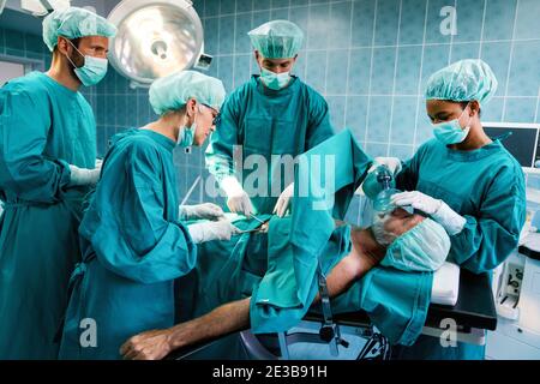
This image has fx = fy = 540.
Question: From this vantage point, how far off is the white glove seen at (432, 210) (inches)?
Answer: 60.6 inches

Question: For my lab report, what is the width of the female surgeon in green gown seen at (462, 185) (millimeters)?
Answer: 485 millimeters

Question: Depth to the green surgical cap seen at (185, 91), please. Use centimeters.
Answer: 162.7 centimeters

